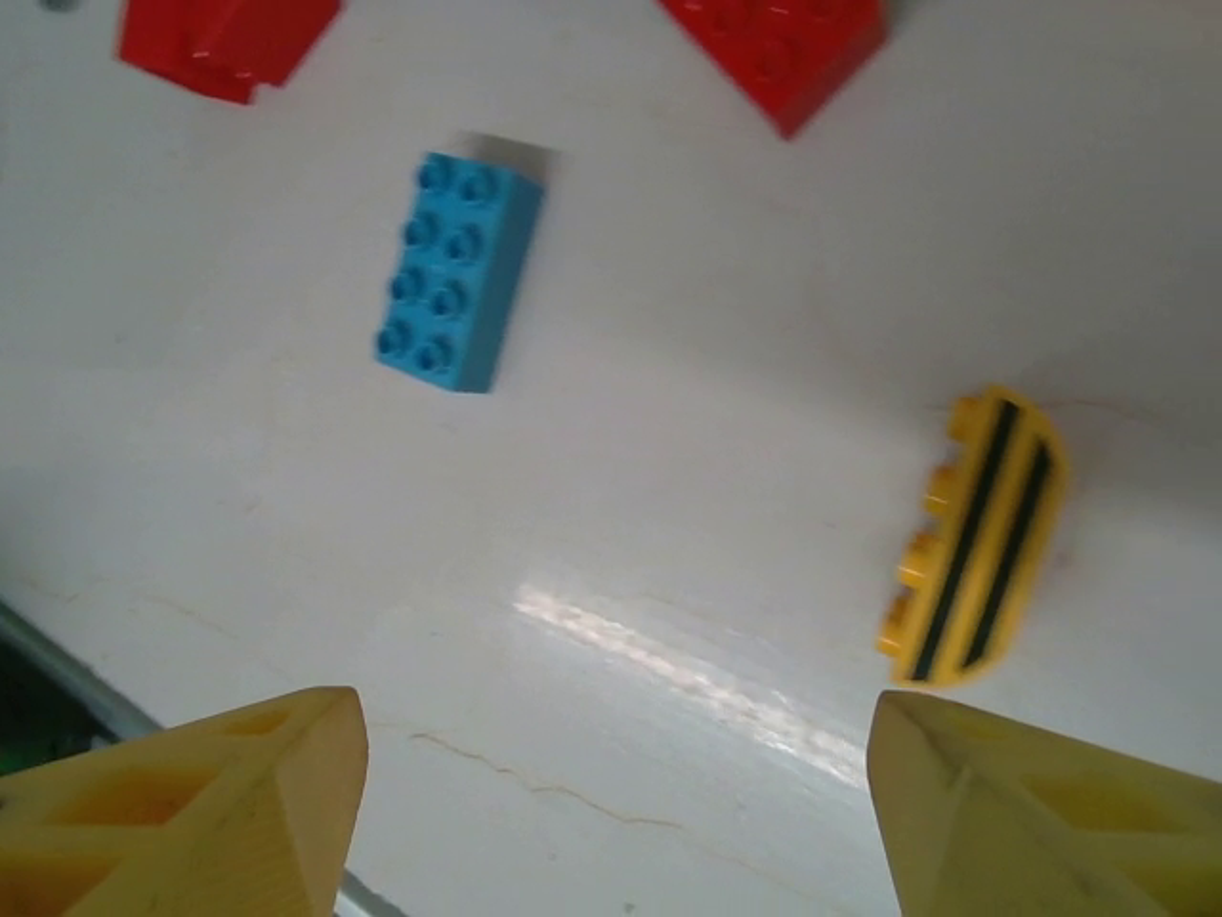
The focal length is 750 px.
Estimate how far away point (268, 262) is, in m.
0.272
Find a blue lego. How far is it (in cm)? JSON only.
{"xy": [468, 230], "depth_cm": 20.8}
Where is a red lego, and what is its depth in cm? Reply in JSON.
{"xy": [218, 48], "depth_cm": 24.0}
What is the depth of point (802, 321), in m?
0.189
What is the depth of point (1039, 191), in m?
0.164
